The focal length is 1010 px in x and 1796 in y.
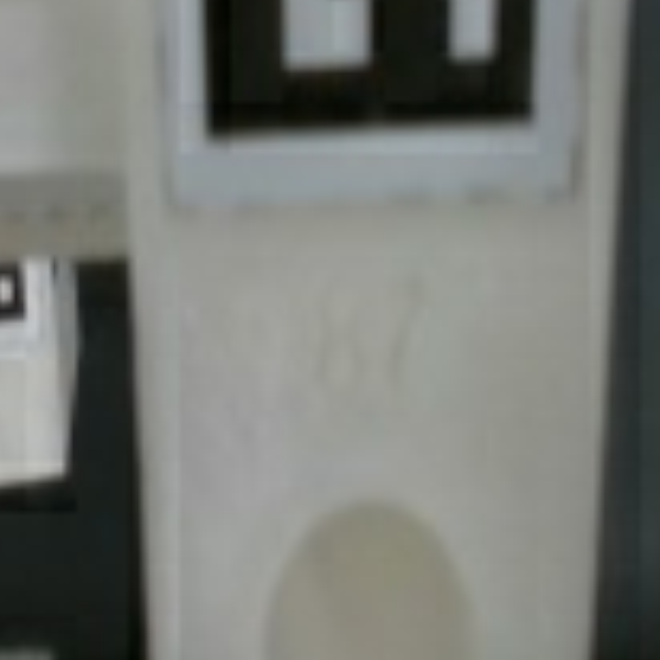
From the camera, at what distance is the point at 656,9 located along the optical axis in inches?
8.32

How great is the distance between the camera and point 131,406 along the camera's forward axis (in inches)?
9.07

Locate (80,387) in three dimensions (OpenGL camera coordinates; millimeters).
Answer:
(-57, -7, -229)

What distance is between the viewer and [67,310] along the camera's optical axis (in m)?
0.207

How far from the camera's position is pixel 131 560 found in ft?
0.790

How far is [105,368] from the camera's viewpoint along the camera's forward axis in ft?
0.747

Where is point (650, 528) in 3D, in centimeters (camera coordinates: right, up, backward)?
(7.5, -2.6, -24.4)

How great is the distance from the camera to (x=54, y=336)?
0.645 ft

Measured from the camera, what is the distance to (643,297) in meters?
0.229

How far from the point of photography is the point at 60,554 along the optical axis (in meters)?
0.240

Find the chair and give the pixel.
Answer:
[368,451]

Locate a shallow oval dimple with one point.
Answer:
(368,643)
